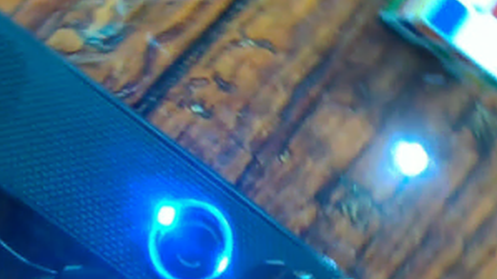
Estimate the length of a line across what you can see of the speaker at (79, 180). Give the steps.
Physical size ≈ 5.6 cm
Opposite edges: (49, 220), (132, 112)
Size in pixels = √((132 − 49)² + (220 − 112)²) = 136 px
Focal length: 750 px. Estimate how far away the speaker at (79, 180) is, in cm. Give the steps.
Distance = focal length × physical size / size in pixels = 750 × 5.6 / 136 = 30.9 cm
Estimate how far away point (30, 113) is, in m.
0.307
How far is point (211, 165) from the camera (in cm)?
37.6
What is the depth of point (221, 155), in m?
0.376
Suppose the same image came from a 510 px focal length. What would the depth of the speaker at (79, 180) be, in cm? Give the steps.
Distance = focal length × physical size / size in pixels = 510 × 5.6 / 136 = 21.0 cm
